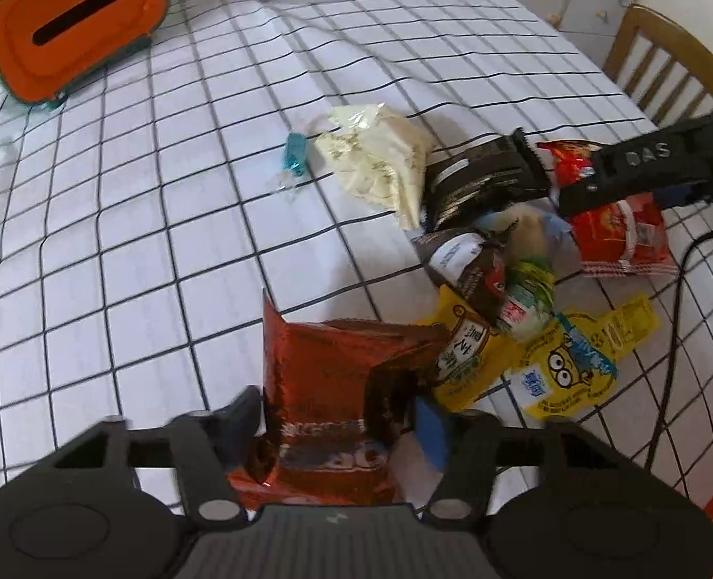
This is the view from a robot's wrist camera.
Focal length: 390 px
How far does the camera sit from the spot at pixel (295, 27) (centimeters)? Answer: 32 cm
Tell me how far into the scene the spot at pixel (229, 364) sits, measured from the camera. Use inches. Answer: 7 in
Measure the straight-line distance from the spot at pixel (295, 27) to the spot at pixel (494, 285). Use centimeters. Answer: 32 cm
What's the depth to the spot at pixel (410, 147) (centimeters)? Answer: 19 cm
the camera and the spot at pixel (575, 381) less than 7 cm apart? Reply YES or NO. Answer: NO
